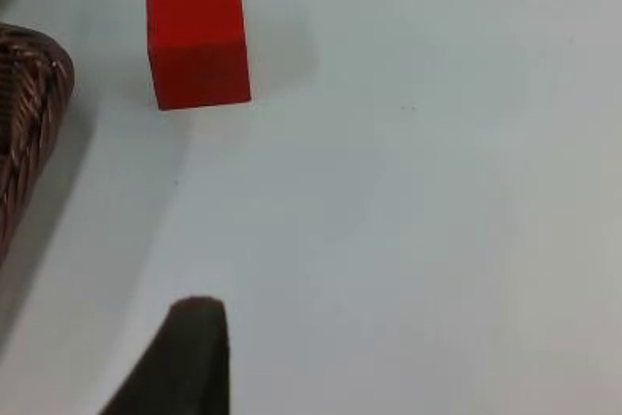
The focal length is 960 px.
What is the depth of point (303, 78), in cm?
50.7
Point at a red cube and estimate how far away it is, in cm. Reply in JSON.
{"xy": [193, 11], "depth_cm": 47.5}
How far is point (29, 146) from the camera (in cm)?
40.8
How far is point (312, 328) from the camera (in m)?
0.415
